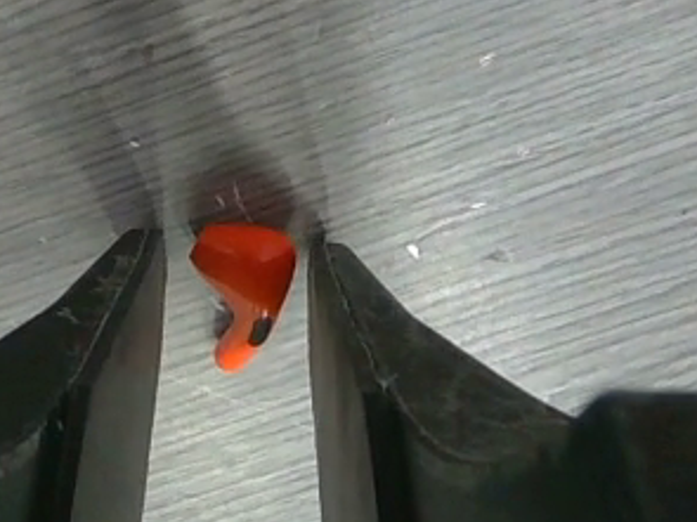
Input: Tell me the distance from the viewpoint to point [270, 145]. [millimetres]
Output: 140 mm.
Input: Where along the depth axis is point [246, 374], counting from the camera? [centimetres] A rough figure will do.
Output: 17 cm.
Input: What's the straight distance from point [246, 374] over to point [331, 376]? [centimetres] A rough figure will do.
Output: 6 cm.
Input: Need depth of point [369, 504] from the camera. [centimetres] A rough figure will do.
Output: 8 cm.
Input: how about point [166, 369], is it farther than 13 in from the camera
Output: No.
